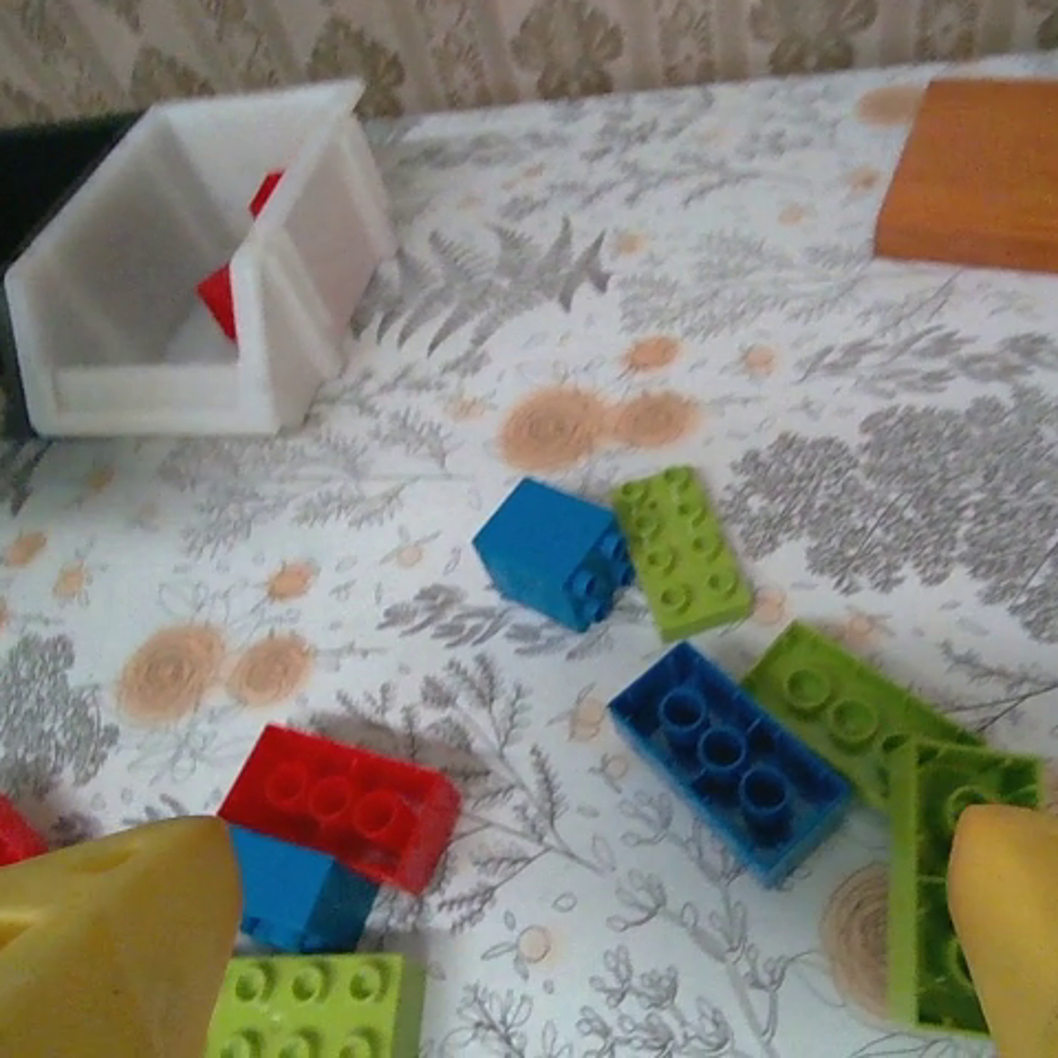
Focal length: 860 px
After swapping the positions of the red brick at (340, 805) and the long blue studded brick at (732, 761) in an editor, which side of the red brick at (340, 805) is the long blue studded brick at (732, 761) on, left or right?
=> Left.
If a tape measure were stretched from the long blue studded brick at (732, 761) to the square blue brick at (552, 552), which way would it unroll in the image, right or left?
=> Left.
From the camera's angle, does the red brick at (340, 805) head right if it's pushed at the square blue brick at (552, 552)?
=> Yes.
